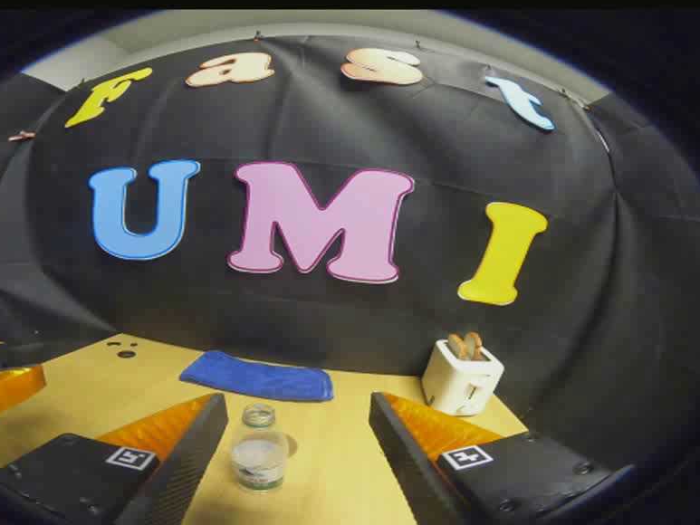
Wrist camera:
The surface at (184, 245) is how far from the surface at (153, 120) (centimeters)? 44.9
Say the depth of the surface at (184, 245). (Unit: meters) 0.687
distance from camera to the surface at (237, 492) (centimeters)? 27.9
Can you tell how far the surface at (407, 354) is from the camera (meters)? 0.767
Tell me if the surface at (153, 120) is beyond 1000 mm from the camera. nope
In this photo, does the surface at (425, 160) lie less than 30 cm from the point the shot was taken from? nope
